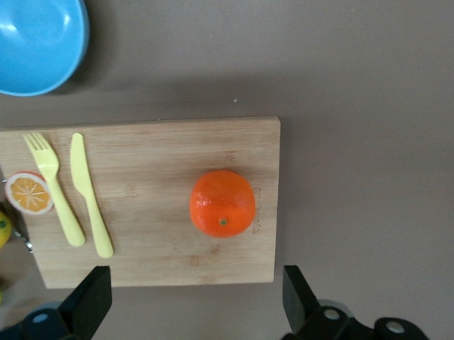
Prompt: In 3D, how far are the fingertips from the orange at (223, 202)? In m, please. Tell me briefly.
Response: The distance from the fingertips to the orange at (223, 202) is 0.137m.

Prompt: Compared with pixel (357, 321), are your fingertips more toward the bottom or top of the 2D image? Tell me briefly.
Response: The fingertips are closer to the top edge than pixel (357, 321).

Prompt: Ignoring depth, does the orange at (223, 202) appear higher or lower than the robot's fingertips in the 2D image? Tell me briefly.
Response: In the 2D image, the orange at (223, 202) appears higher than the robot's fingertips.

